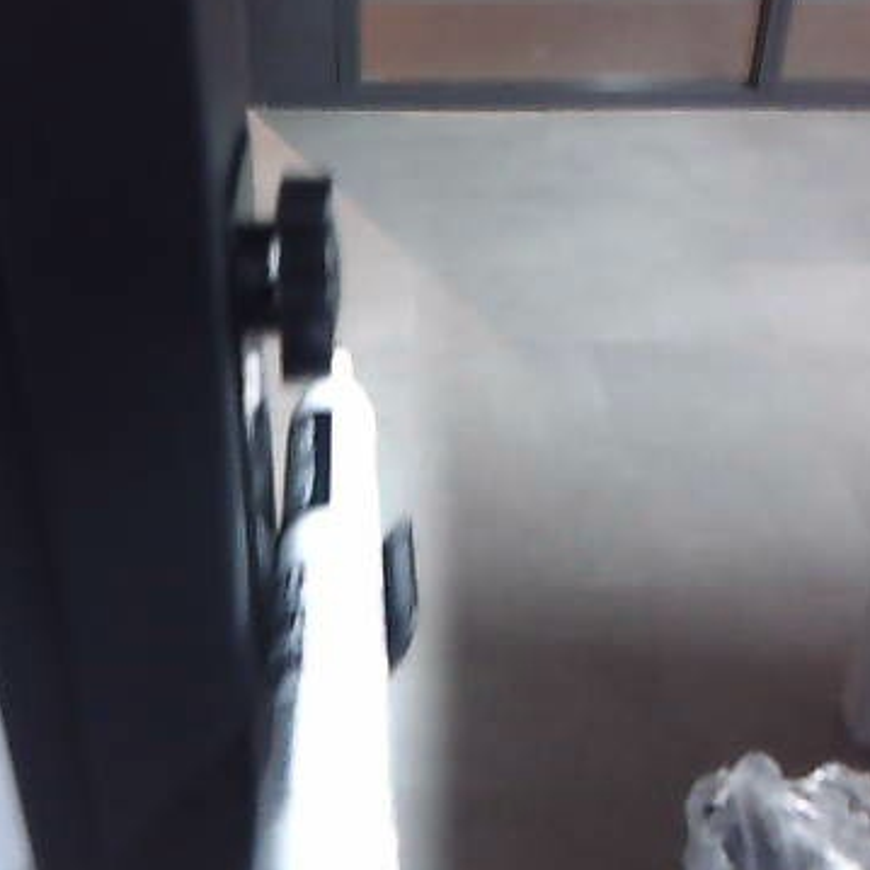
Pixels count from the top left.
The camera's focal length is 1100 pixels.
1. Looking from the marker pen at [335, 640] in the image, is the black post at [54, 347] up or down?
up
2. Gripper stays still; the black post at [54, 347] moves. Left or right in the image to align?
right
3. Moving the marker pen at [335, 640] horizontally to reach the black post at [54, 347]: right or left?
left
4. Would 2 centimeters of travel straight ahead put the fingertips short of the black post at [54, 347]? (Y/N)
Y
